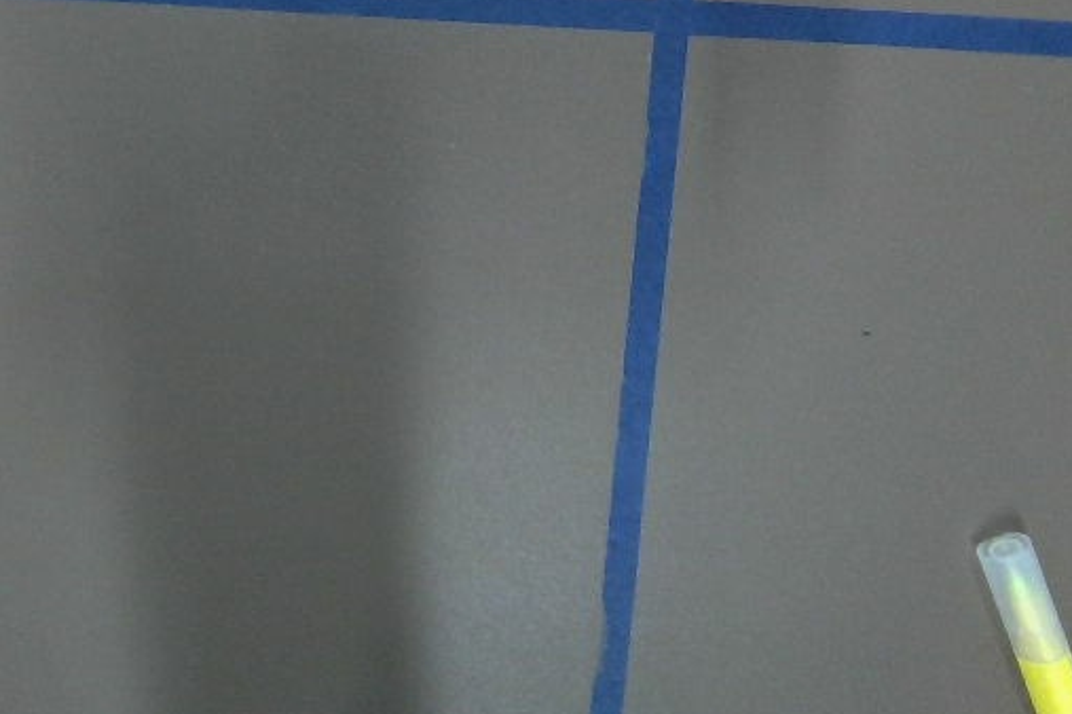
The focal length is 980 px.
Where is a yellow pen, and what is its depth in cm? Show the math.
Pixel: (1009, 560)
Edge pixels: (1017, 661), (1067, 643)
Size in pixels = sqrt((1067 - 1017)^2 + (661 - 643)^2) = 53 px
Physical size ≈ 1.6 cm
Distance from the camera = focal length * physical size / size in pixels = 980 * 1.6 / 53 = 29.6 cm
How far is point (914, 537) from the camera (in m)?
0.30
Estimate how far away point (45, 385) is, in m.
0.31
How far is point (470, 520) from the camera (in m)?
0.31
